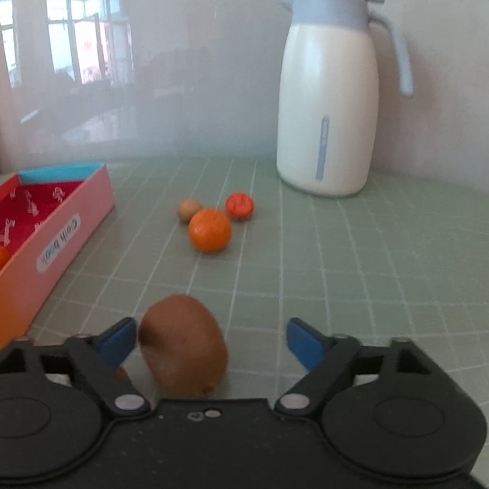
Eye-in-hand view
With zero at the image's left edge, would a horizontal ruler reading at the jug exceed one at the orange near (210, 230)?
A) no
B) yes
B
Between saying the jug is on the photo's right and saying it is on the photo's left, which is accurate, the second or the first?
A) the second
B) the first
B
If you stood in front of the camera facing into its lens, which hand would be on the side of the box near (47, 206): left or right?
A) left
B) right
B
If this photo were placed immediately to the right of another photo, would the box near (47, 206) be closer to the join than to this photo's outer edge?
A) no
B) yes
B
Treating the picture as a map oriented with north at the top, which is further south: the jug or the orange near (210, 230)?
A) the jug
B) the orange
B
